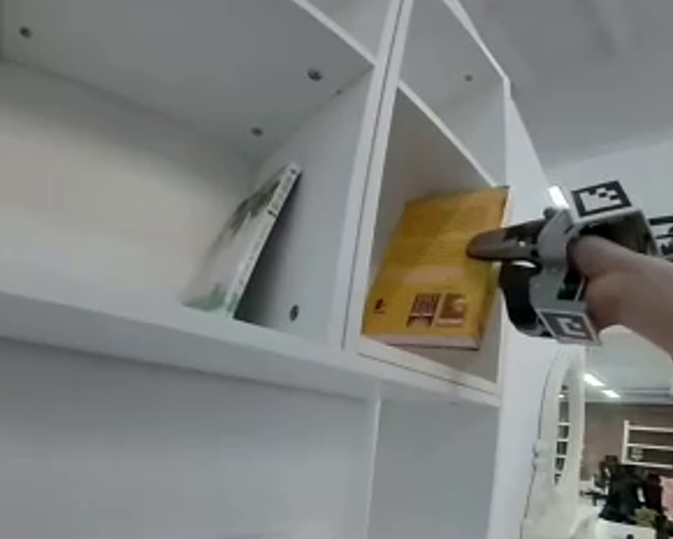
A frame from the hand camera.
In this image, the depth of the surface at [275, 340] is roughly 0.24 meters.
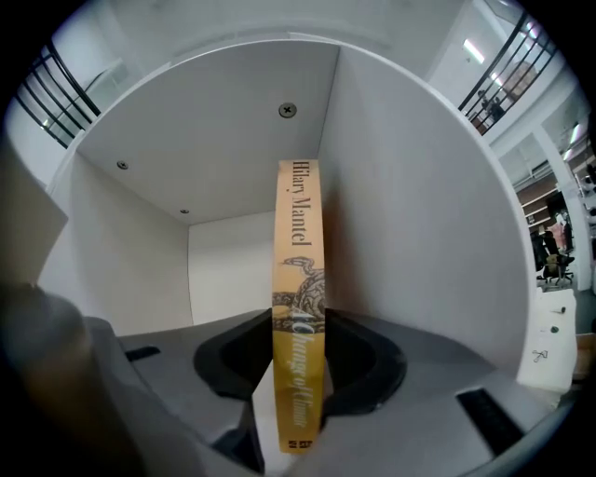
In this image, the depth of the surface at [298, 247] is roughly 0.09 meters.
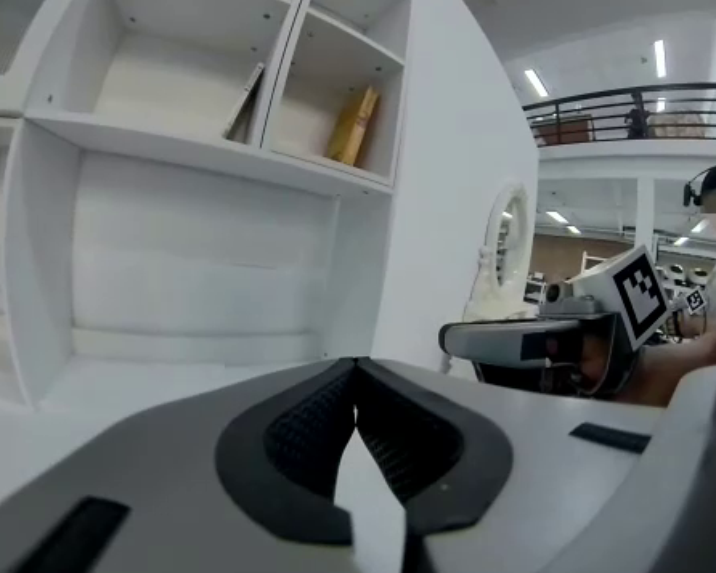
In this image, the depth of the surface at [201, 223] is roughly 0.52 meters.
